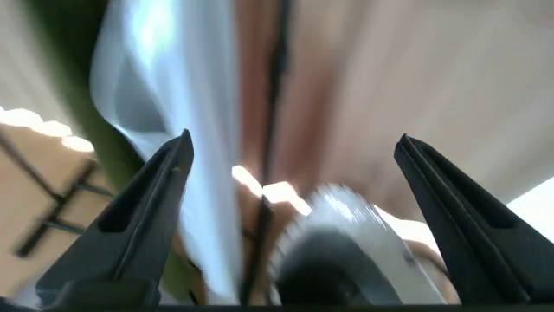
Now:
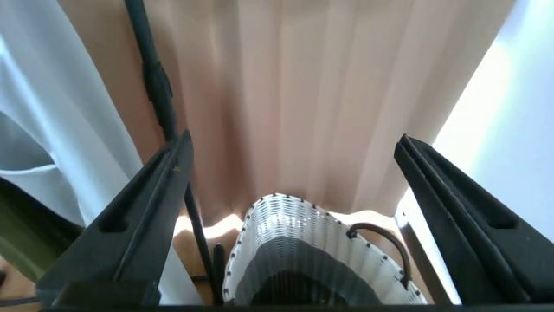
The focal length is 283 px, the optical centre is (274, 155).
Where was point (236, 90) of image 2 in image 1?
[340, 74]
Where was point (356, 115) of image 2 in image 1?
[455, 135]
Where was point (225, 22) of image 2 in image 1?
[357, 2]
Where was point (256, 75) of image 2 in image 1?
[367, 66]
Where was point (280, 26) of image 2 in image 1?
[415, 21]
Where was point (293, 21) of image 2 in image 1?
[432, 19]
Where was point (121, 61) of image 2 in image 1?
[241, 18]
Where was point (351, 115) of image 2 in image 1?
[449, 133]
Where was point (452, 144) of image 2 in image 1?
out of view
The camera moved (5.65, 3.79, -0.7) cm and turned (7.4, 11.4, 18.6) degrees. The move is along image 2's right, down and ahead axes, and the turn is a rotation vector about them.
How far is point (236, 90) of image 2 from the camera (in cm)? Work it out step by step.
Match in image 1: (340, 74)
Lens distortion: small
Corrected for the turn = (340, 74) rotated by (-7.4, -11.4, -18.6) degrees = (260, 106)
Shift in x = 260 - 236 = 24 px
Pixels from centre = 260 - 274 = -14 px
Depth = (focal length * move right - pixels from centre * move ahead) / shift = (283 * 5.65 - (-14) * (-0.7)) / 24 = (1598.95 - 9.8) / 24 = 1589.15 / 24 = 66.2 cm
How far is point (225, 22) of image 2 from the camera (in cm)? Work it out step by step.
Match in image 1: (357, 2)
Lens distortion: small
Corrected for the turn = (357, 2) rotated by (-7.4, -11.4, -18.6) degrees = (254, 40)
Shift in x = 254 - 225 = 29 px
Pixels from centre = 254 - 274 = -20 px
Depth = (focal length * move right - pixels from centre * move ahead) / shift = (283 * 5.65 - (-20) * (-0.7)) / 29 = (1598.95 - 14) / 29 = 1584.95 / 29 = 54.7 cm
